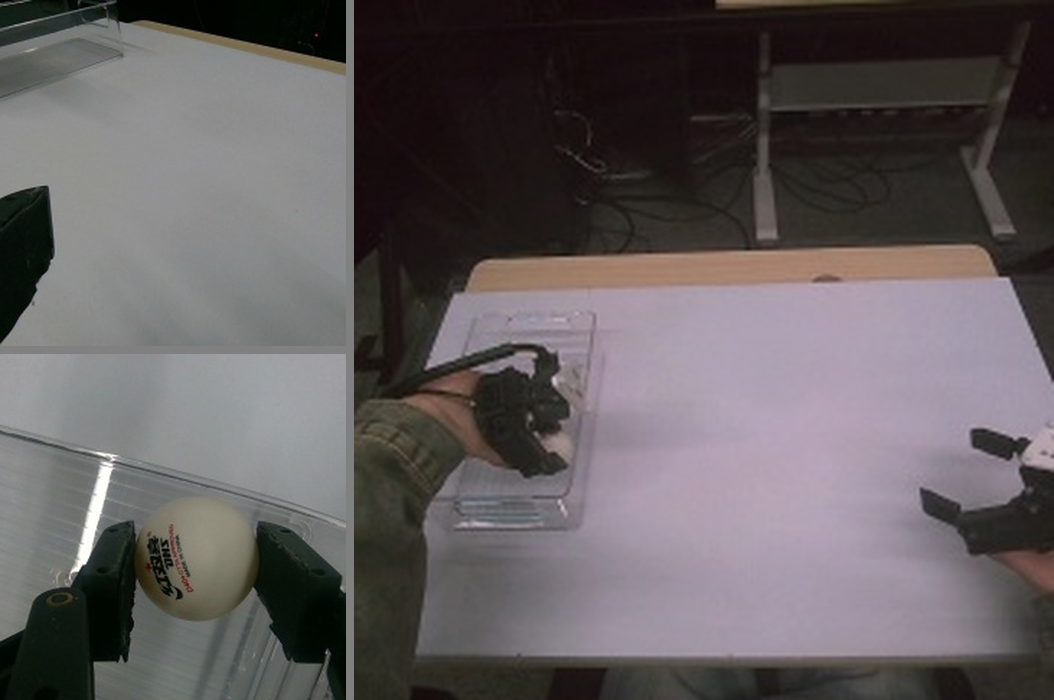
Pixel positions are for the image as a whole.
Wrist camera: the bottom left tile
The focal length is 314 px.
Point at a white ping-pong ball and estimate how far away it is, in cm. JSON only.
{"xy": [195, 556], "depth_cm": 7.8}
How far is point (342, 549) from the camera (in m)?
0.176
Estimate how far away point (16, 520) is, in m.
0.205
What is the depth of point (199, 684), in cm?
20.2
